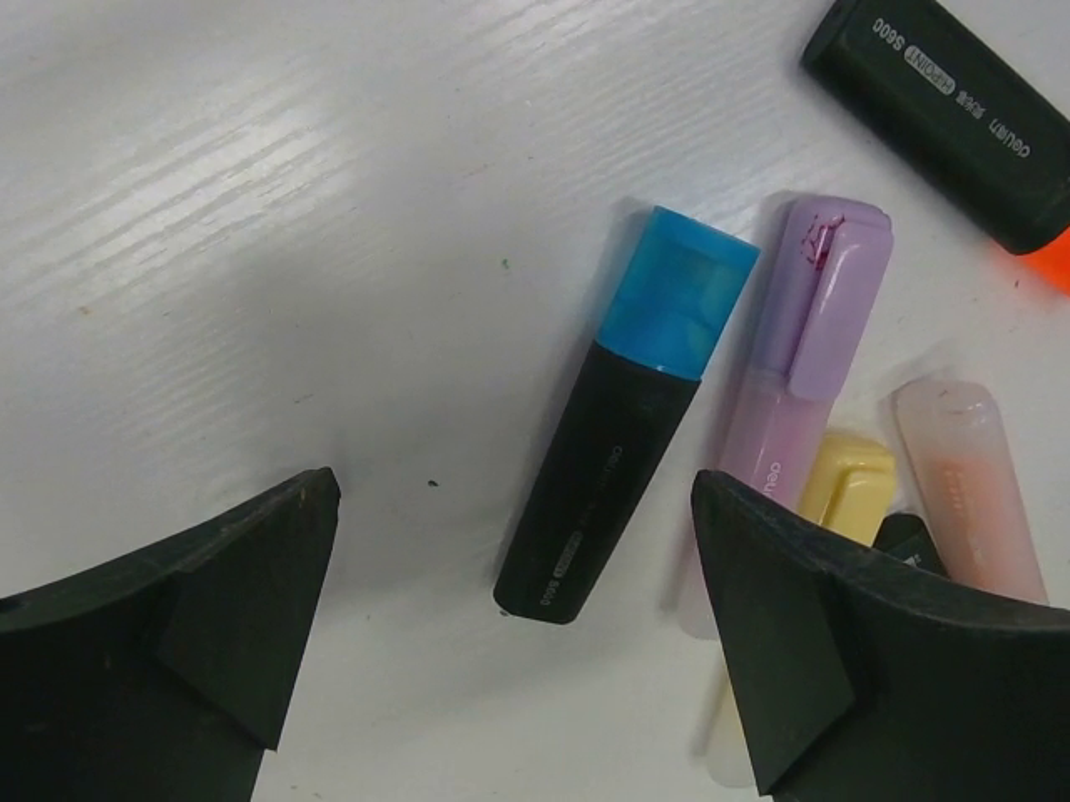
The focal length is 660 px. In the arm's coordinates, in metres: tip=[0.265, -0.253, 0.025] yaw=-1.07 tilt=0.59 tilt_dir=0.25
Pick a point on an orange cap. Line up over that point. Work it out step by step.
Orange cap: at (1042, 259)
Where the gripper would land: (507, 459)
Error right in the picture ≈ 0.128 m
Error up in the picture ≈ 0.047 m
Picture right, in the arm's axes = (cos(yaw), sin(yaw)) = (cos(-1.07), sin(-1.07)) = (0.480, -0.877)
Picture up, in the arm's axes = (-sin(yaw), cos(yaw)) = (0.877, 0.480)
Move = error right * picture right + error up * picture up = 0.128 * (0.480, -0.877) + 0.047 * (0.877, 0.480) = (0.103, -0.090) m
Goal = tip + move = (0.265, -0.253) + (0.103, -0.090) = (0.368, -0.343) m
Length of the move = sqrt(0.103^2 + (-0.090)^2) = 0.137 m
Already lined up (within 0.02 m)? 0.137 >= 0.02, so no
